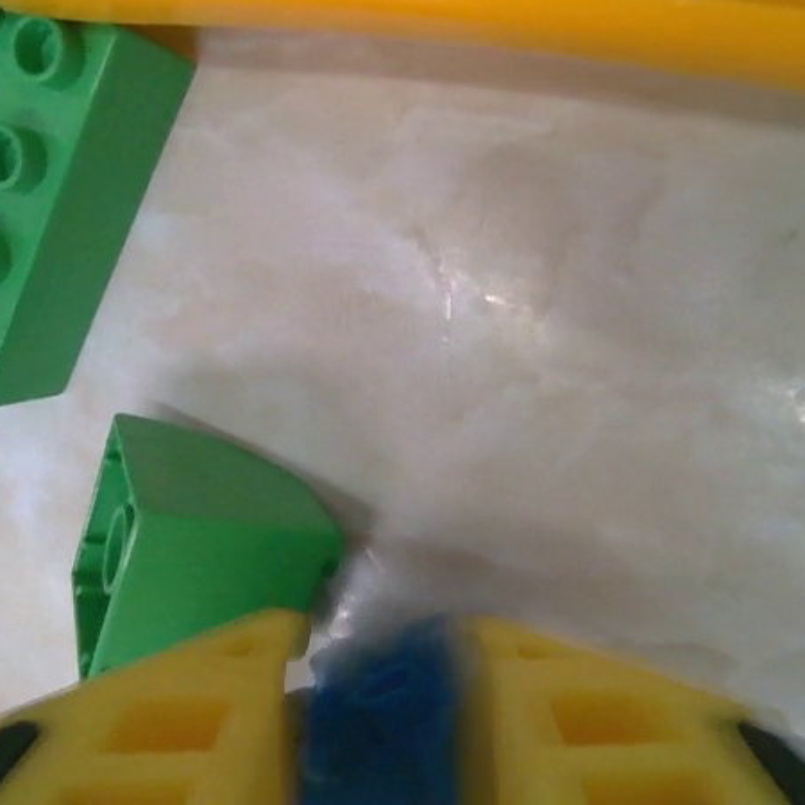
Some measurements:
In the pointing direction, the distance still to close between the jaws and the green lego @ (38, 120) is 4 centimeters.
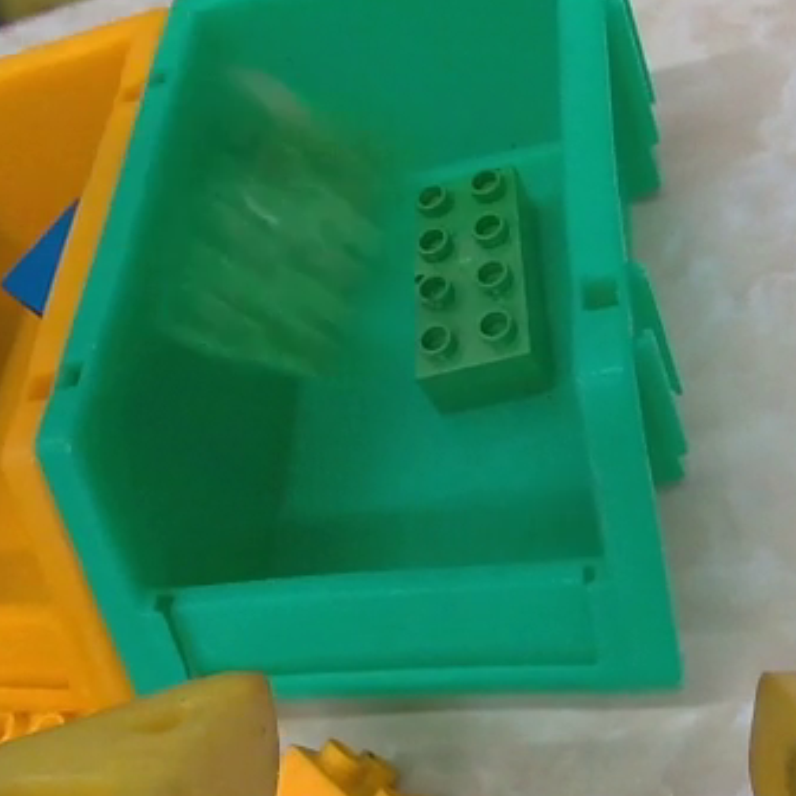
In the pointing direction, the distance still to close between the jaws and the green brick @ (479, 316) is 15 centimeters.
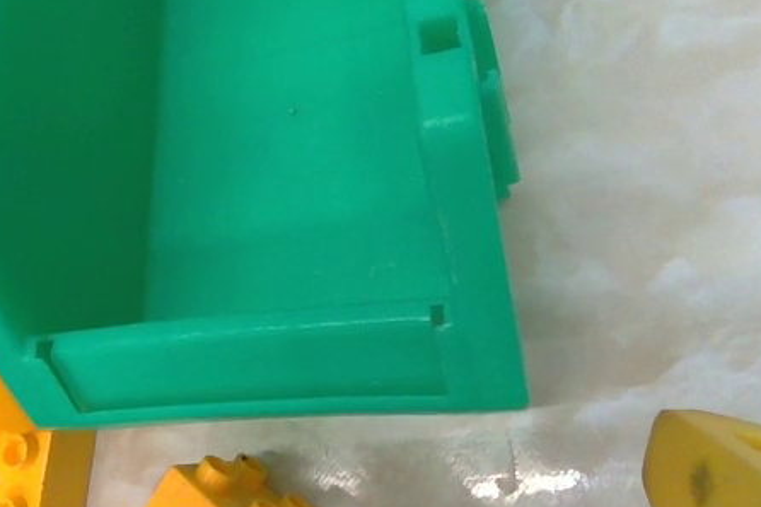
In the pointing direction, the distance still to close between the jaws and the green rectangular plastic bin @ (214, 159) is 13 centimeters.
